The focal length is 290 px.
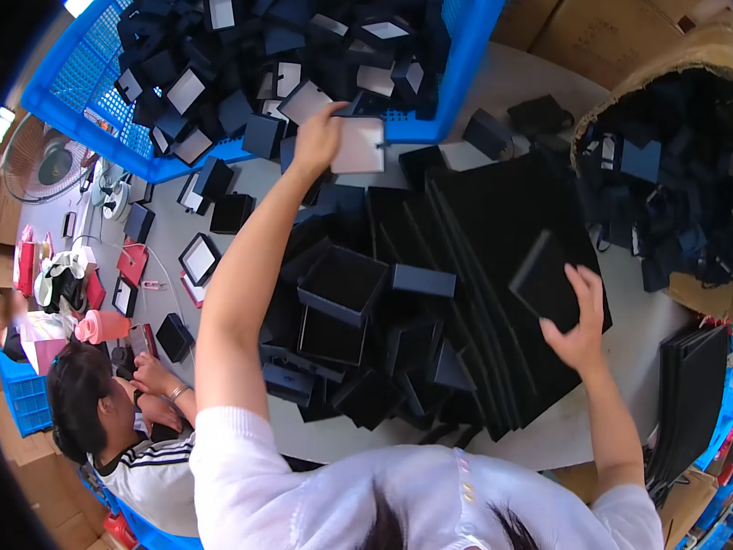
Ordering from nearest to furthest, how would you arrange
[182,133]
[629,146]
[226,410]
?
[226,410] < [629,146] < [182,133]

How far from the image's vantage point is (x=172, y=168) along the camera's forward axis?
57.7cm

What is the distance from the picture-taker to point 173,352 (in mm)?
546

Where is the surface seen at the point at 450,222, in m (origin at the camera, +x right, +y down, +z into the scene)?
(0.134, -0.086, 0.438)

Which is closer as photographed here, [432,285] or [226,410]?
[226,410]

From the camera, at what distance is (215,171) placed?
55.5cm

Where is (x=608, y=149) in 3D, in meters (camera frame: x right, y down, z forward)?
(0.513, -0.285, 0.405)

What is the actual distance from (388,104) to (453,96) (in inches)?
7.57

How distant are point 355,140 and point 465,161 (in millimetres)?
275

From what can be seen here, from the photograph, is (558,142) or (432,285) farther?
(558,142)

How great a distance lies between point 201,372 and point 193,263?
42.5 centimetres

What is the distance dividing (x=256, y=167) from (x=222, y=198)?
0.109 meters

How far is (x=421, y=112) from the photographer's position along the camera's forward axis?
546 mm

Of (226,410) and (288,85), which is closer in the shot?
(226,410)

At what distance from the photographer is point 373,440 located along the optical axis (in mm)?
516

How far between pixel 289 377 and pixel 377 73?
0.619 m

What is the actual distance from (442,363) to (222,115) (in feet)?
2.293

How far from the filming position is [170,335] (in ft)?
1.806

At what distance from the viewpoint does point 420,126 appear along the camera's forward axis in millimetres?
554

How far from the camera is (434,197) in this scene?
17.68 inches

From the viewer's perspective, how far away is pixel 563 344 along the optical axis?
29.1 centimetres

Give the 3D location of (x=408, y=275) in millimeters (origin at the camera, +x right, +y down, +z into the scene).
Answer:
(53, 0, 364)

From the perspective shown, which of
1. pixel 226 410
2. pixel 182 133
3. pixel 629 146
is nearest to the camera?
pixel 226 410
